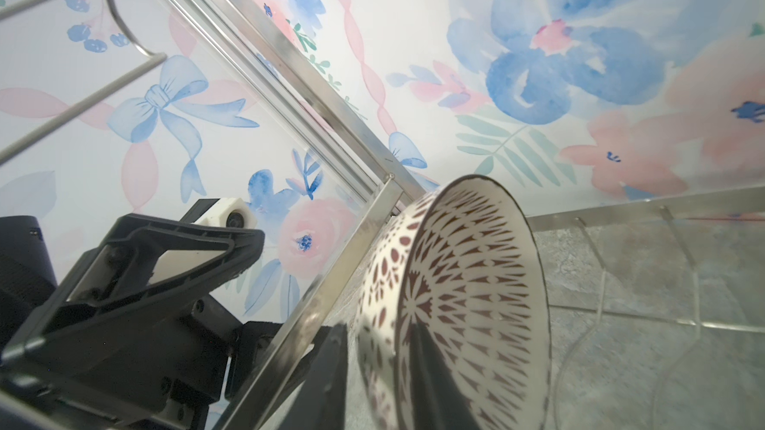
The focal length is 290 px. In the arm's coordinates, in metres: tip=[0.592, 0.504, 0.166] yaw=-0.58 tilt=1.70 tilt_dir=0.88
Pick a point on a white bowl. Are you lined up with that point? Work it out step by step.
White bowl: at (424, 285)
Spot straight below the gripper: (374, 340)
Error right in the picture ≈ 0.013 m
Error up in the picture ≈ 0.033 m
Picture right, in the arm's axes = (cos(yaw), sin(yaw)) = (cos(-0.58), sin(-0.58)) = (0.836, -0.548)
Picture up, in the arm's axes = (-sin(yaw), cos(yaw)) = (0.548, 0.836)
Move = error right * picture right + error up * picture up = 0.013 * (0.836, -0.548) + 0.033 * (0.548, 0.836) = (0.029, 0.020) m
Target = tip + move = (0.592, 0.504) + (0.029, 0.020) = (0.621, 0.524) m
Length of the move = sqrt(0.029^2 + 0.020^2) = 0.035 m
Lined up (within 0.02 m)? 0.035 >= 0.02, so no
